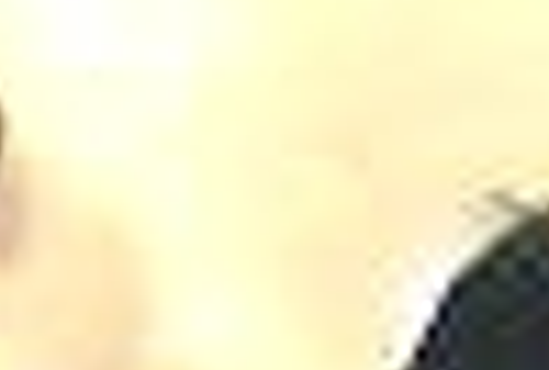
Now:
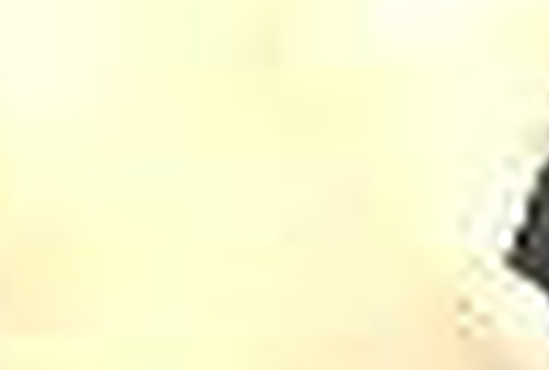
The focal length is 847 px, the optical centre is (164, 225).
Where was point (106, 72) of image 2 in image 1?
out of view
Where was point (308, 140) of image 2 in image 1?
out of view
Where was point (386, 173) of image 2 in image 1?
out of view
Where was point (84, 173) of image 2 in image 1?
out of view
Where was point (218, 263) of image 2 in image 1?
out of view
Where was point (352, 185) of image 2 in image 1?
out of view
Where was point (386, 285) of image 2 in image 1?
out of view
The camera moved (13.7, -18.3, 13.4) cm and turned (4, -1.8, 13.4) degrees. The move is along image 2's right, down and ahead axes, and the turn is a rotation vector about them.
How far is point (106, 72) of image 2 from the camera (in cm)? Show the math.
Match in image 1: out of view, so can't triangulate
Depth: about 14.8 cm
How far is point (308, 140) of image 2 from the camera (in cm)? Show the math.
Match in image 1: out of view, so can't triangulate
Depth: about 12.4 cm
